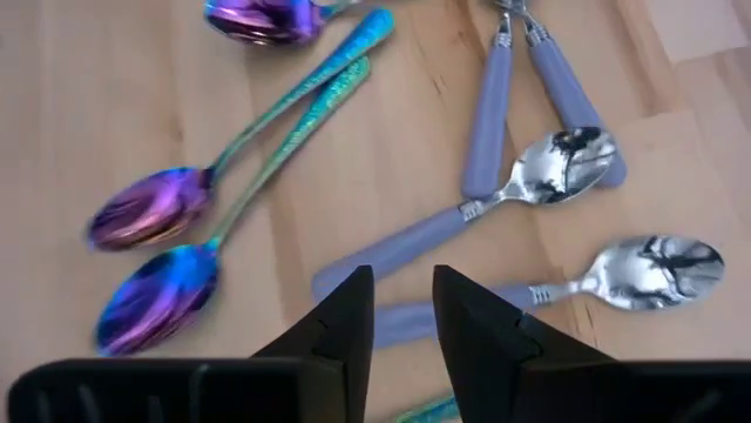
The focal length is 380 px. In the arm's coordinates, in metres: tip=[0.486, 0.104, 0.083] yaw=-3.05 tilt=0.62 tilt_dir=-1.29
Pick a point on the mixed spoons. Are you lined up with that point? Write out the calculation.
Mixed spoons: at (534, 176)
Going straight down, the gripper lands at: (417, 292)
Offset right in the picture ≈ 0.060 m
Offset up in the picture ≈ 0.056 m
Picture right, in the arm's axes = (cos(yaw), sin(yaw)) = (cos(-3.05), sin(-3.05)) = (-0.996, -0.091)
Picture up, in the arm's axes = (-sin(yaw), cos(yaw)) = (0.091, -0.996)
Move = offset right × picture right + offset up × picture up = 0.060 × (-0.996, -0.091) + 0.056 × (0.091, -0.996) = (-0.055, -0.061) m
Target = tip + move = (0.486, 0.104) + (-0.055, -0.061) = (0.431, 0.043) m
Distance to move = √((-0.055)² + (-0.061)²) = 0.082 m
Lined up (within 0.02 m)? 0.082 ≥ 0.02, so no
